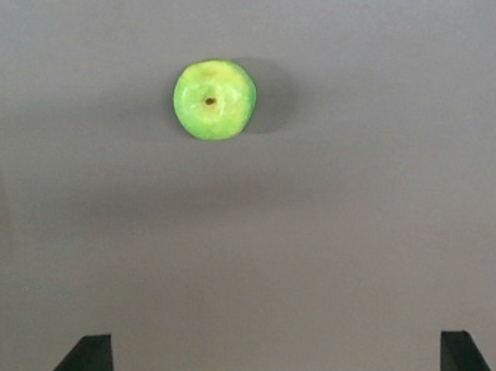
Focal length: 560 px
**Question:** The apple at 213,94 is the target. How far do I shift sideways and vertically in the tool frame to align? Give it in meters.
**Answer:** Move 0.080 meters to the left and 0.061 meters up.

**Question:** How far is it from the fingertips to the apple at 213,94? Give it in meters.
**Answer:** It measures 0.384 meters.

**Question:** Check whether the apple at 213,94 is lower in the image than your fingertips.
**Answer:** No.

